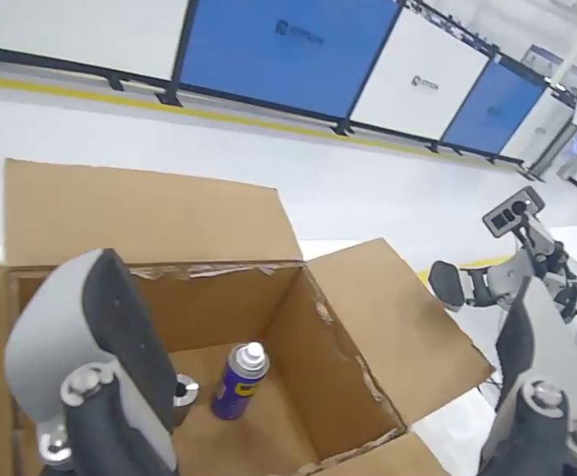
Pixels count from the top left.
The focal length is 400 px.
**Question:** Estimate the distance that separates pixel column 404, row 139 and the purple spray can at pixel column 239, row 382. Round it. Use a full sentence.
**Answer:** The vector from pixel column 404, row 139 to the purple spray can at pixel column 239, row 382 has a length of 396 centimetres.

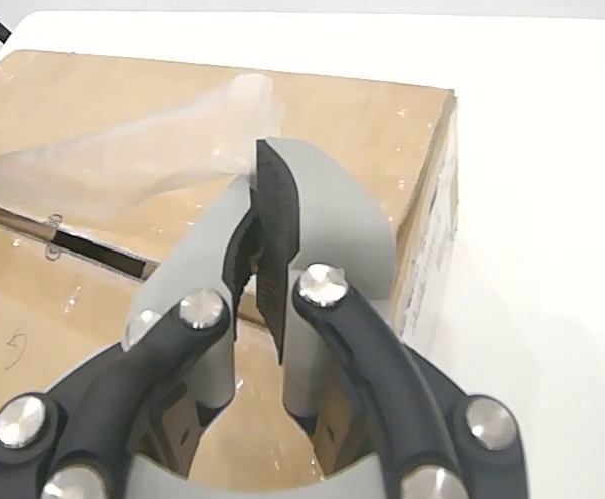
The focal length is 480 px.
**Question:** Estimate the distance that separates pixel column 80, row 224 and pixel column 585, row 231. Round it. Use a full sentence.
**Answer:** The vector from pixel column 80, row 224 to pixel column 585, row 231 has a length of 31 centimetres.

